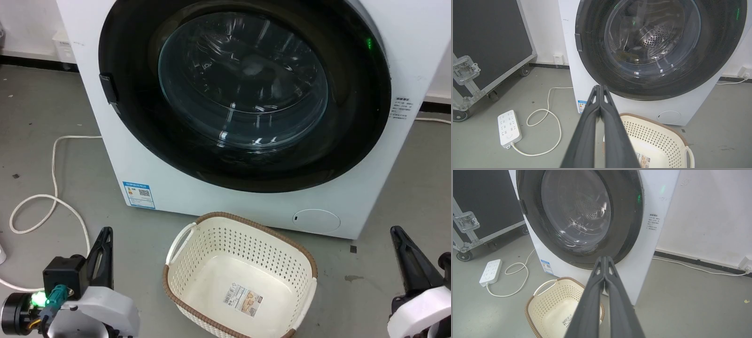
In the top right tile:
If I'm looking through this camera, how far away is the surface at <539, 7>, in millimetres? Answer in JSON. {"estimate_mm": 910}
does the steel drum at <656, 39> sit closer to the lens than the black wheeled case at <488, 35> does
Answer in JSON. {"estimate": true}
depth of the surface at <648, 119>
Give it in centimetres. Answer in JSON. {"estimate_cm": 50.8}
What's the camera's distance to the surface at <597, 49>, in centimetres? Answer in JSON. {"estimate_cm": 42.4}
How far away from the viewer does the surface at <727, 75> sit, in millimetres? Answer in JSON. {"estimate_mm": 932}
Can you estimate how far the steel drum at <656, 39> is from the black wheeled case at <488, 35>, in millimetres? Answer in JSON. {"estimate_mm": 959}
